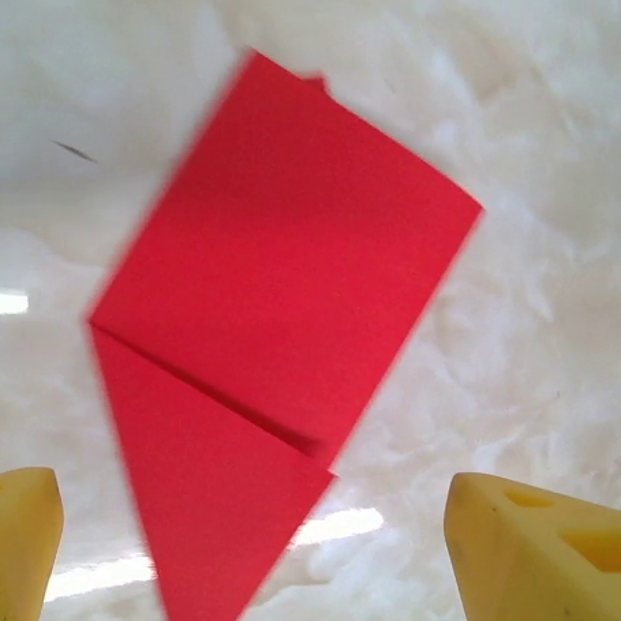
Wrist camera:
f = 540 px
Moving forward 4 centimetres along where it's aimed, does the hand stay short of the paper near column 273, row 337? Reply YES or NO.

YES.

